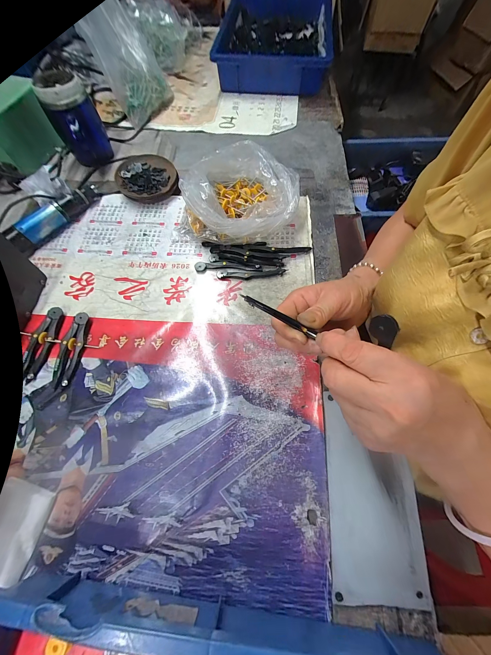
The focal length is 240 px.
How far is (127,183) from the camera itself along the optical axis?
0.46 meters

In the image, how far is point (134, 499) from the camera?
0.28m

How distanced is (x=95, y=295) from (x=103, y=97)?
0.57m

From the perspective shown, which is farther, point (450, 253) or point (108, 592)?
point (108, 592)

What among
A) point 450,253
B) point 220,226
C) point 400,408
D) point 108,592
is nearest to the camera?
point 400,408

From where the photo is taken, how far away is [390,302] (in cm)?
24.6

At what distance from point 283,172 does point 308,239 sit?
119 millimetres

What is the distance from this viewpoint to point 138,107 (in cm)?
54.4

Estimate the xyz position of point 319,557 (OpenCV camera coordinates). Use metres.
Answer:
(0.078, 0.243, 0.253)

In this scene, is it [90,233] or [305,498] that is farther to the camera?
[90,233]

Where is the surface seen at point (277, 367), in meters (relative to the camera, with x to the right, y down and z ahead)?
(0.046, 0.056, 0.338)

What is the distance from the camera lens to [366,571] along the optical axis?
0.789 ft

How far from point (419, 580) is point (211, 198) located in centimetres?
50.8

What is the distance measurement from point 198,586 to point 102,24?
0.93 metres

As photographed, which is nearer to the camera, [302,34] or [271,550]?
[271,550]

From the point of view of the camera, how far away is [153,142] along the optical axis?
0.55m

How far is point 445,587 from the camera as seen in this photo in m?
0.41

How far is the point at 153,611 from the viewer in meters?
0.22

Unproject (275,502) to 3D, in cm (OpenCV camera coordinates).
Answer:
(3.4, 19.9, 27.3)

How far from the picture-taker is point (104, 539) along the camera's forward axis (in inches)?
10.54

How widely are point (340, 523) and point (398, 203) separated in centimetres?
73.0

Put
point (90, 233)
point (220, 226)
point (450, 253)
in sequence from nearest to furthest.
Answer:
point (450, 253) < point (220, 226) < point (90, 233)

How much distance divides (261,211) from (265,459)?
0.36 meters
